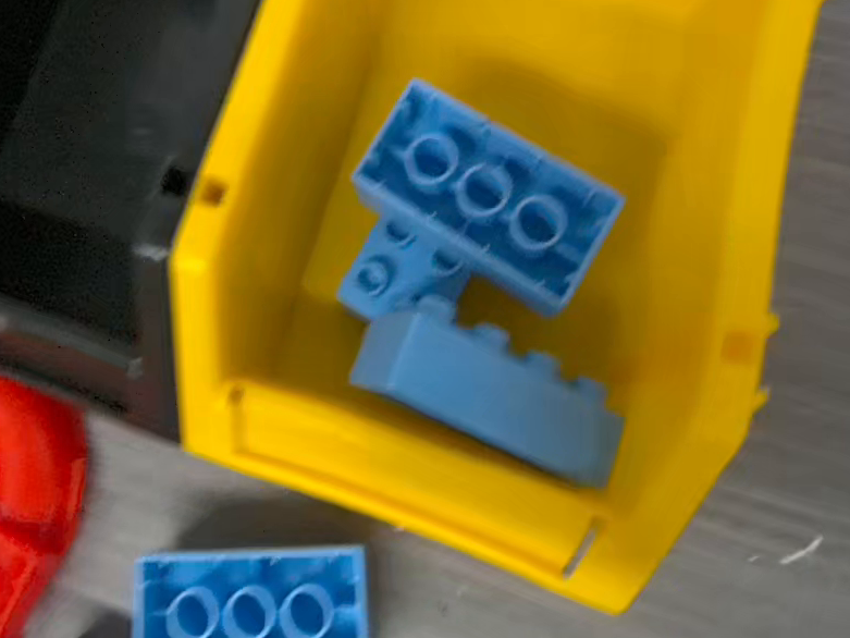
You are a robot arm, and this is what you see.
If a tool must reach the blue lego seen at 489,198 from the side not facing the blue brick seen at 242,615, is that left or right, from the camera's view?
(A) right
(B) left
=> A
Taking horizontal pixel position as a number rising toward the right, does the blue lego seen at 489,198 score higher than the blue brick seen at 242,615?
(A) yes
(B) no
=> A
